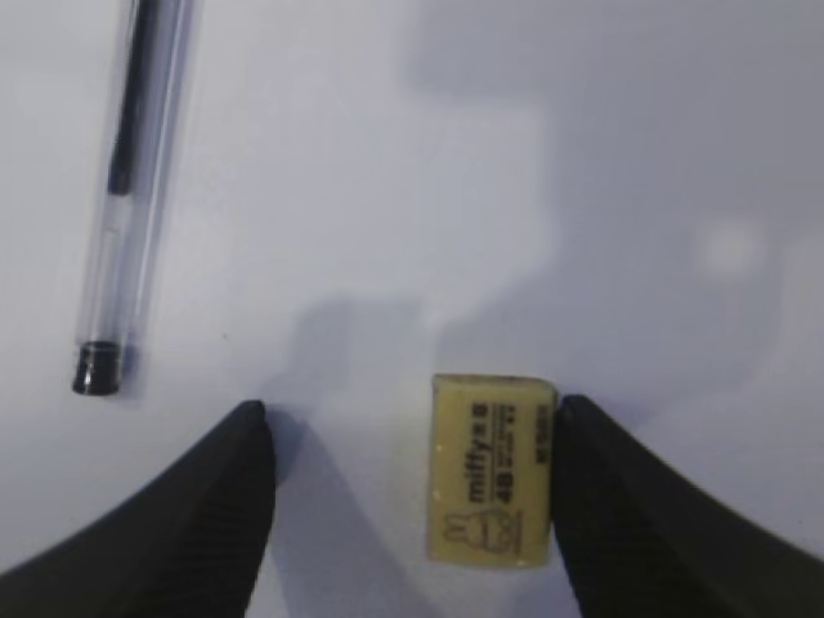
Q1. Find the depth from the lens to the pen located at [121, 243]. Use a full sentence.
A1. The pen located at [121, 243] is at a depth of 4.9 inches.

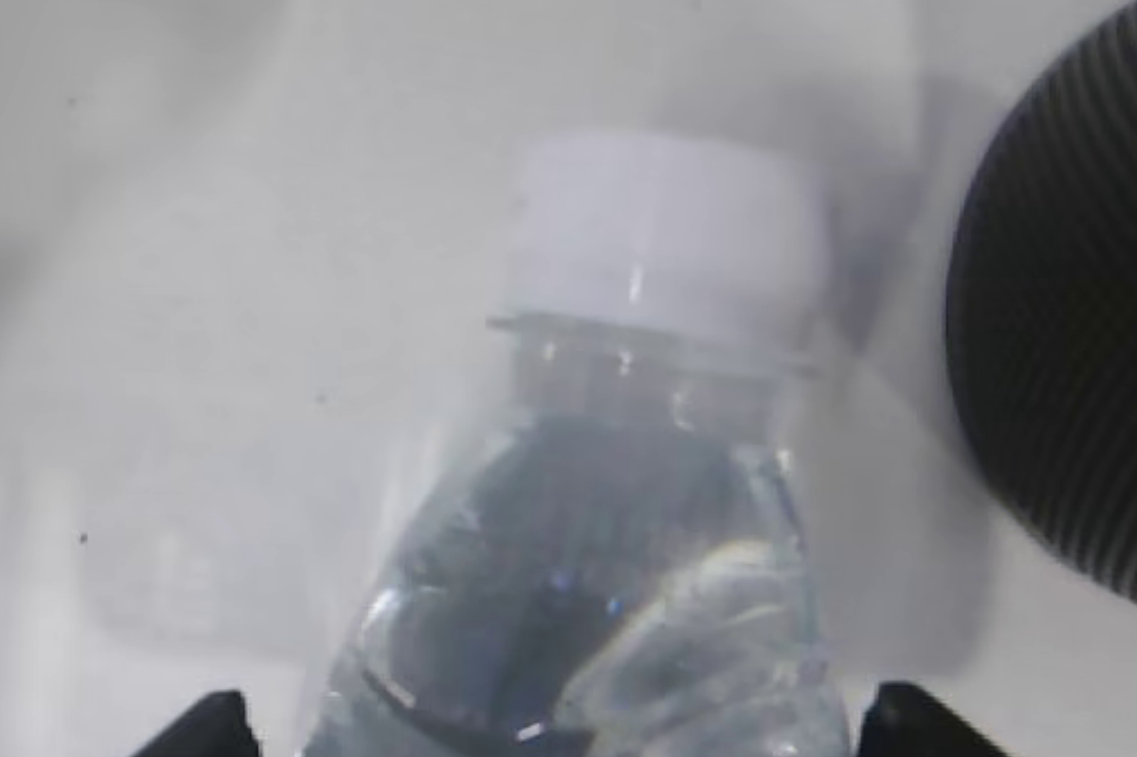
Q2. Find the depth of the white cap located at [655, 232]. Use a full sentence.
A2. The white cap located at [655, 232] is at a depth of 5.5 inches.

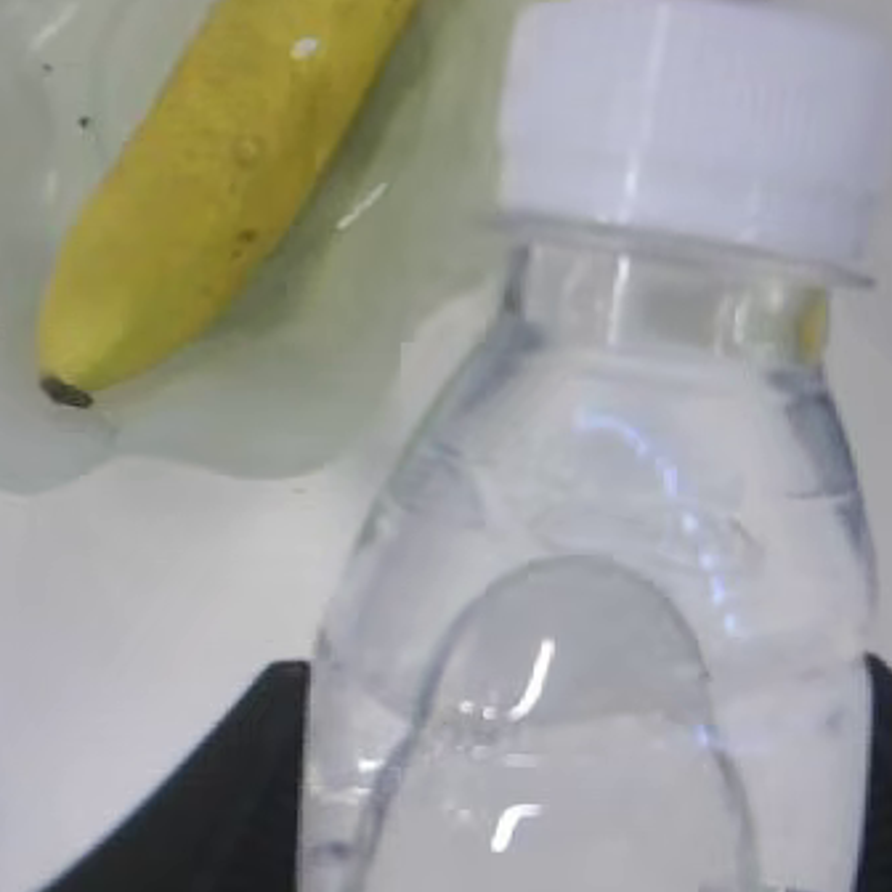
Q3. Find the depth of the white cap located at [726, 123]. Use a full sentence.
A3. The white cap located at [726, 123] is at a depth of 3.9 inches.

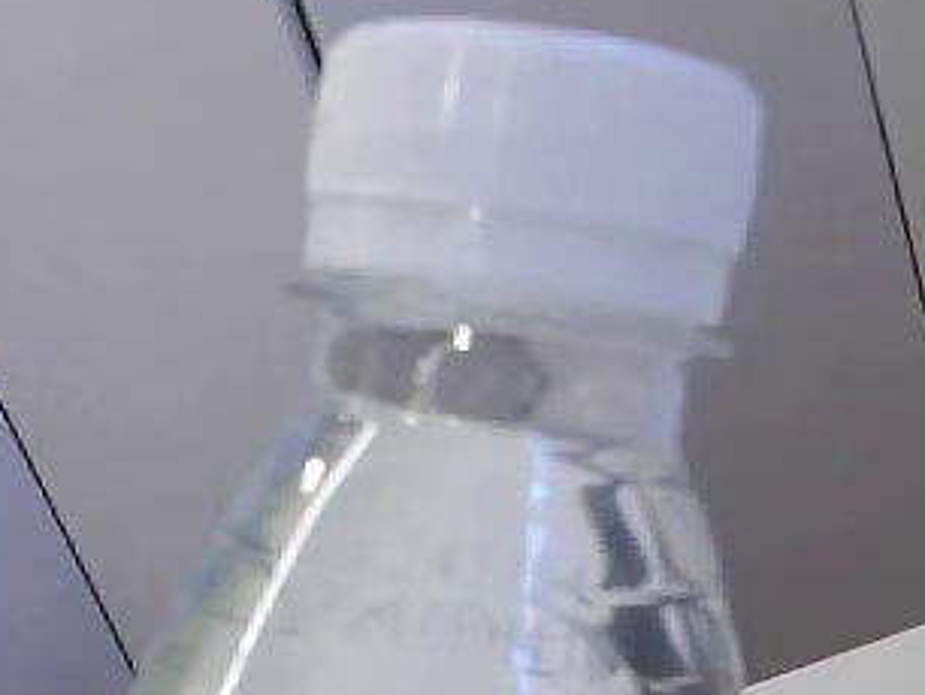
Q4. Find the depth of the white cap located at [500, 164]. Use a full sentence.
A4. The white cap located at [500, 164] is at a depth of 3.9 inches.

